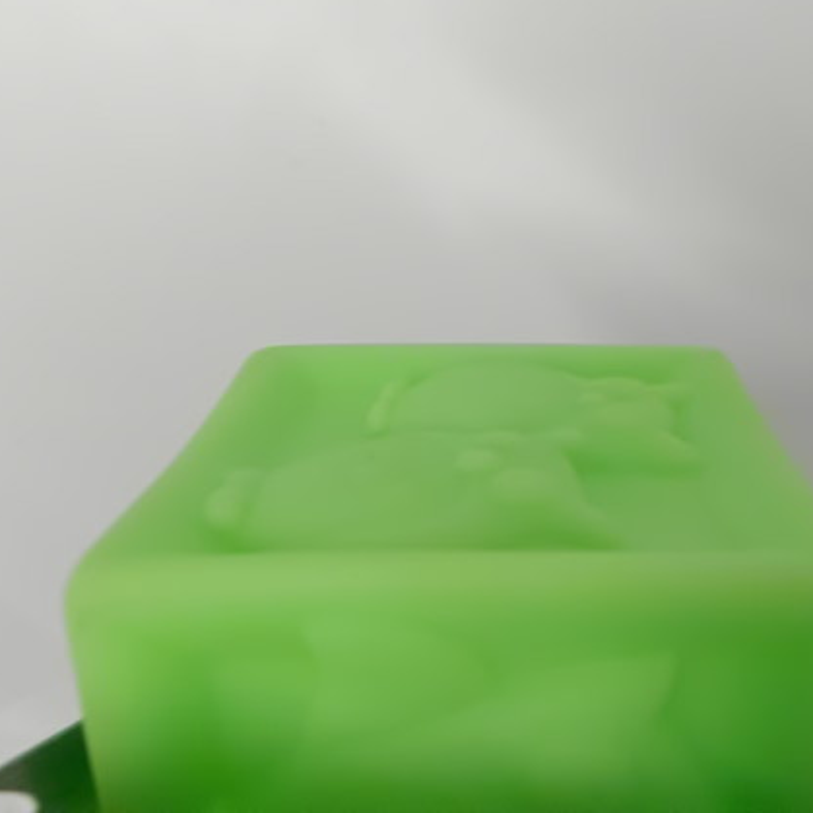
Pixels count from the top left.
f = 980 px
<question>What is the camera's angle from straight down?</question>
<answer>20 deg</answer>
